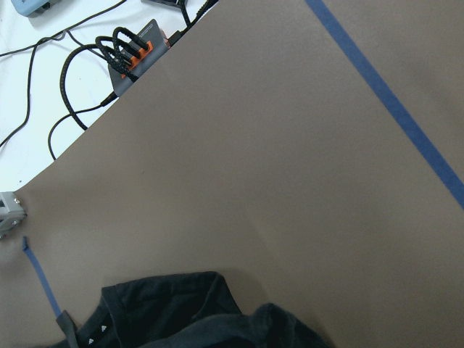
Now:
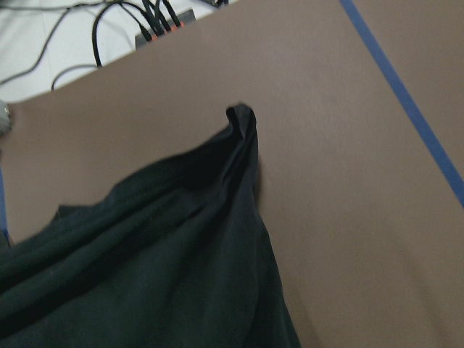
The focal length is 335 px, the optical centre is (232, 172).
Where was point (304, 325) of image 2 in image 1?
out of view
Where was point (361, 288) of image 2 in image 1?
out of view
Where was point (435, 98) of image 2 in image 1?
[449, 155]
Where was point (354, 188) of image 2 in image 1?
[379, 266]
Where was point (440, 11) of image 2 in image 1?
[440, 45]
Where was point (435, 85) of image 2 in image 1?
[447, 140]
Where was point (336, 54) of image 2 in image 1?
[330, 121]
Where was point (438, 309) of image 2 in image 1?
out of view
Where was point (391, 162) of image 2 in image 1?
[412, 235]
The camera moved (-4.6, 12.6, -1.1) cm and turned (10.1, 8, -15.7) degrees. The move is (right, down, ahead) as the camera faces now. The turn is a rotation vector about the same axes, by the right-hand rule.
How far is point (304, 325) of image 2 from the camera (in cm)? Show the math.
In image 1: out of view, so can't triangulate
Depth ≈ 24.1 cm
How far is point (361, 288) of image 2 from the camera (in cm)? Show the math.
In image 1: out of view, so can't triangulate
Depth ≈ 23.9 cm
